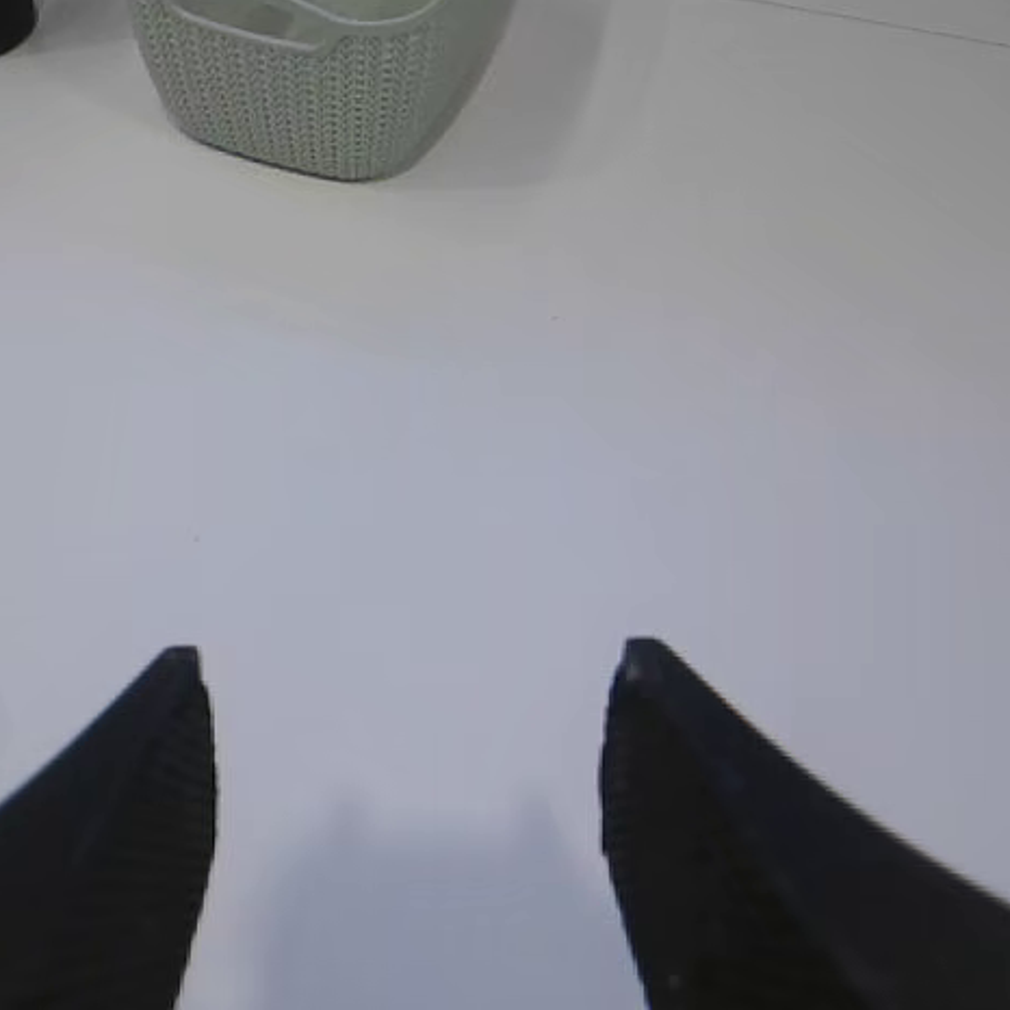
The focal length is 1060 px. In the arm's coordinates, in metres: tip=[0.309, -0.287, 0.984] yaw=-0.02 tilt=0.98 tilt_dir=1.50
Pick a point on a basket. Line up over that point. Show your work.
Basket: at (324, 89)
Going straight down, the gripper lands at: (329, 940)
Gap right in the picture ~ -0.013 m
Gap up in the picture ~ 0.329 m
Picture right, in the arm's axes = (cos(yaw), sin(yaw)) = (cos(-0.02), sin(-0.02)) = (1.000, -0.020)
Picture up, in the arm's axes = (-sin(yaw), cos(yaw)) = (0.020, 1.000)
Move = gap right * picture right + gap up * picture up = -0.013 * (1.000, -0.020) + 0.329 * (0.020, 1.000) = (-0.006, 0.329) m
New position = tip + move = (0.309, -0.287) + (-0.006, 0.329) = (0.303, 0.042) m
Distance to move = sqrt((-0.006)**2 + 0.329**2) = 0.329 m
Lined up to begin with (within 0.02 m)? 0.329 >= 0.02, so no
